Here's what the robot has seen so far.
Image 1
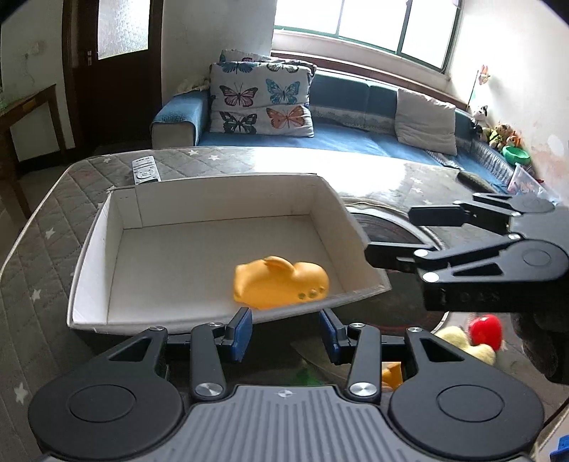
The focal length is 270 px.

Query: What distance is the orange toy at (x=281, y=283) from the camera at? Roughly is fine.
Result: 10 inches.
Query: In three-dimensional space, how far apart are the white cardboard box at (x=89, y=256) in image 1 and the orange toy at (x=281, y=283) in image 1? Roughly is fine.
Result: 8 inches.
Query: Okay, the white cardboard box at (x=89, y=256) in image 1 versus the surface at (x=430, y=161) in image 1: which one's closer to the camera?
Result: The white cardboard box at (x=89, y=256) in image 1.
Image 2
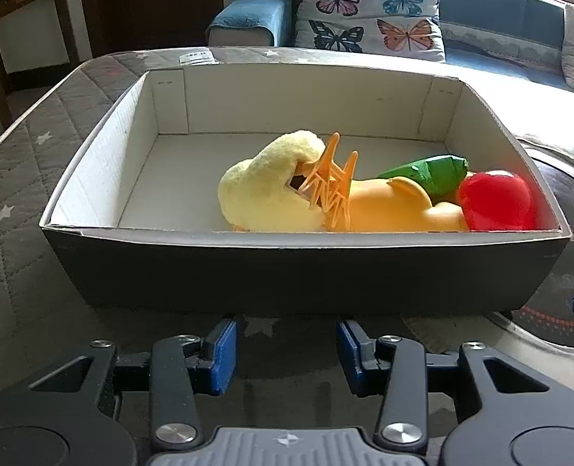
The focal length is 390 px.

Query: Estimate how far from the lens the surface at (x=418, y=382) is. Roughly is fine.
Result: 3 inches.
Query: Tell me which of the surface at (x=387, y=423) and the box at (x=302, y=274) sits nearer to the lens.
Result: The surface at (x=387, y=423).
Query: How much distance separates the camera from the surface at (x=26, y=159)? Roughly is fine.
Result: 13 inches.
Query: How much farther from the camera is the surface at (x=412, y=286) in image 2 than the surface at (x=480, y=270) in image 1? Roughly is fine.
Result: 3 inches.
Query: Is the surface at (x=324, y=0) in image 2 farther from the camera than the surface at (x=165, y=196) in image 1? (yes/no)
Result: Yes.
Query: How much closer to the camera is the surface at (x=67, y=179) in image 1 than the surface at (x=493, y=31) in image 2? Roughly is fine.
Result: 43 inches.
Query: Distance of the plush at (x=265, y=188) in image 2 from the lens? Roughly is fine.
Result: 8 inches.
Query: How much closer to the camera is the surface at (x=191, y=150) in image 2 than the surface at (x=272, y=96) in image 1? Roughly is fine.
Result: 41 inches.
